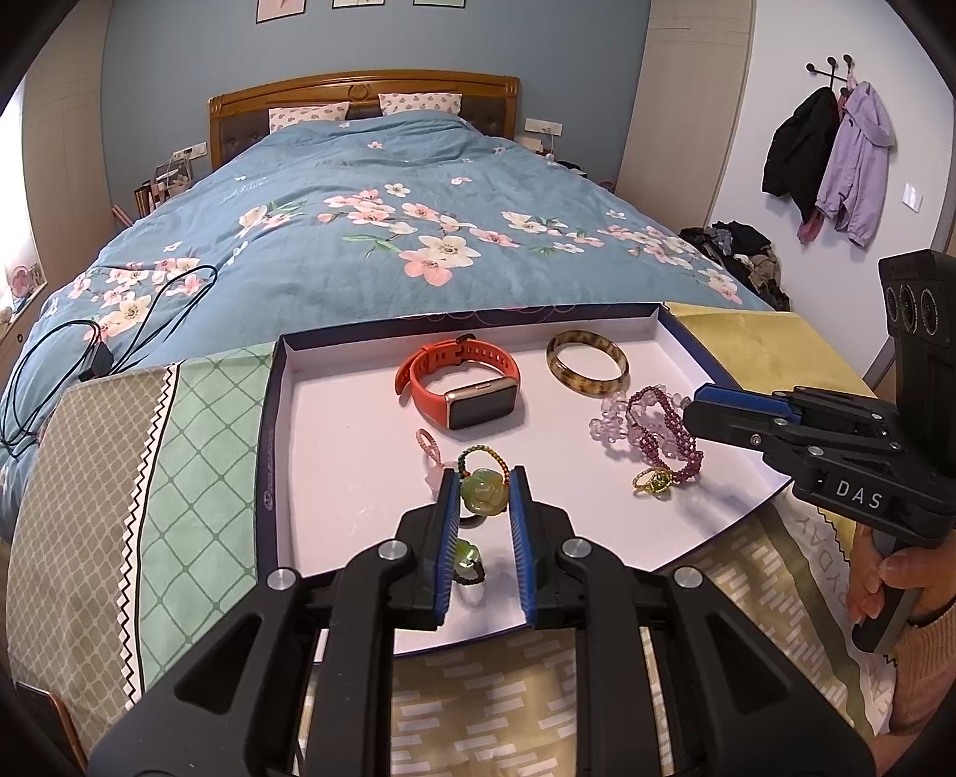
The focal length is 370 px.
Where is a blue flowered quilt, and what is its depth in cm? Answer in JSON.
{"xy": [357, 238], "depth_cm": 47.2}
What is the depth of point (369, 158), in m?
1.009
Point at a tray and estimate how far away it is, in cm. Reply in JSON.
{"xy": [340, 470], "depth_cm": 17.7}
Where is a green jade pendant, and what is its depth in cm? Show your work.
Location: (483, 489)
Edges: (476, 470), (492, 515)
Apparent span = sqrt((492 - 476)**2 + (515 - 470)**2) = 48 px
Real span ~ 1.7 cm
Distance from the camera = focal length * real span / apparent span = 370 * 1.7 / 48 = 13.1 cm
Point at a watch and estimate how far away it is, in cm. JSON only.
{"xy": [469, 406], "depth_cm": 19.6}
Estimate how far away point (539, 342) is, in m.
0.267
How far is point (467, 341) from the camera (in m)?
0.237
